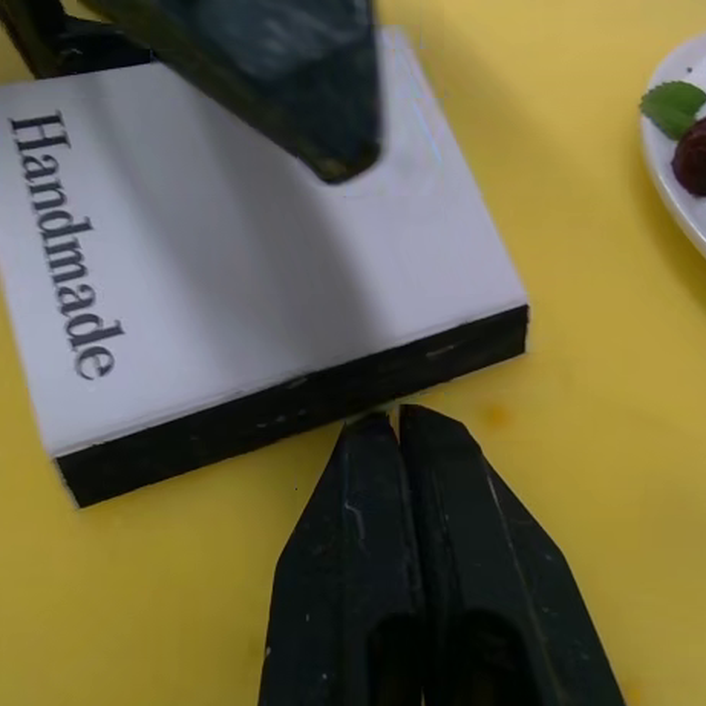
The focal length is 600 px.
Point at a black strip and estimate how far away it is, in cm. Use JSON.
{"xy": [137, 460], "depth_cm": 9.0}
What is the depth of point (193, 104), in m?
0.11
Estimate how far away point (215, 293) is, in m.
0.10
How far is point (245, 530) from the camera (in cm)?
9.1
